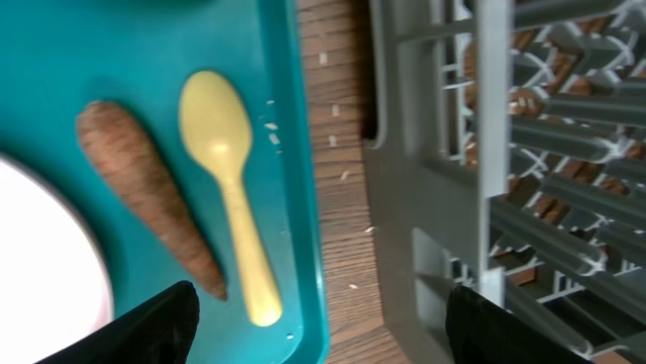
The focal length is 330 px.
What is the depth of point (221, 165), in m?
0.18
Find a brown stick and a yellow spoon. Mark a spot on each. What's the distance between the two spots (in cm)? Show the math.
Brown stick: at (122, 153), depth ≈ 14.8 cm
Yellow spoon: at (214, 119), depth ≈ 16.7 cm
Difference across the image ≈ 4.0 cm
Depth difference = 16.7 − 14.8 = 1.9 cm
Straight-line distance = √(difference across the image² + depth difference²) = √(4.0² + 1.9²) = 4.4 cm
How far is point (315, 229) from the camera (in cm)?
19.4
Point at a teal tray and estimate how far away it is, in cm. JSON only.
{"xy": [91, 50], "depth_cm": 15.2}
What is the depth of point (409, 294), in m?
0.19
